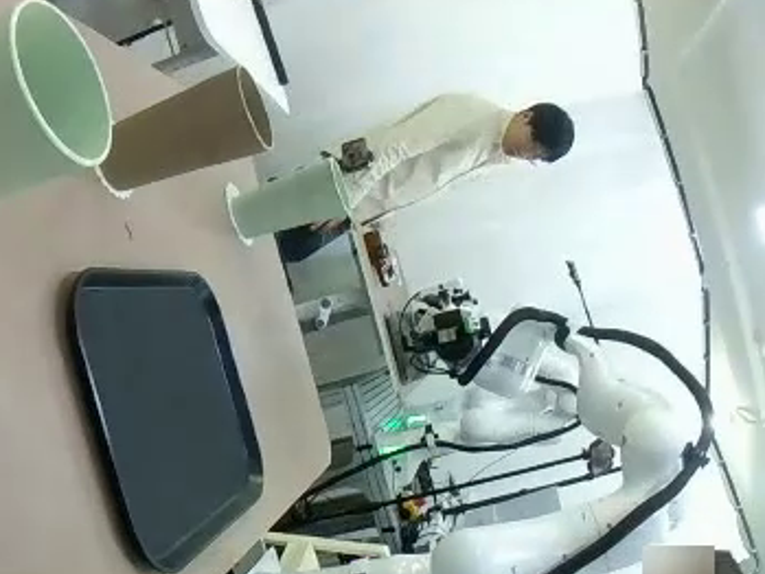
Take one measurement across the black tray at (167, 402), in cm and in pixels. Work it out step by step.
True span ~ 27.2 cm
Edges: (130, 272), (208, 544)
Span in pixels = sqrt((208 - 130)**2 + (544 - 272)**2) = 283 px
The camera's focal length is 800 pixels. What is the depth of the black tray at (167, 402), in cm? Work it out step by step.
Depth = focal length * true span / span in pixels = 800 * 27.2 / 283 = 76.9 cm
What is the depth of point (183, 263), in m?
0.91
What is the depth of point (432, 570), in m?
1.08
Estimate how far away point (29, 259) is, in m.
0.58
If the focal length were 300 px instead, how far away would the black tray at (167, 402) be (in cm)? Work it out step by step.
Depth = focal length * true span / span in pixels = 300 * 27.2 / 283 = 28.8 cm
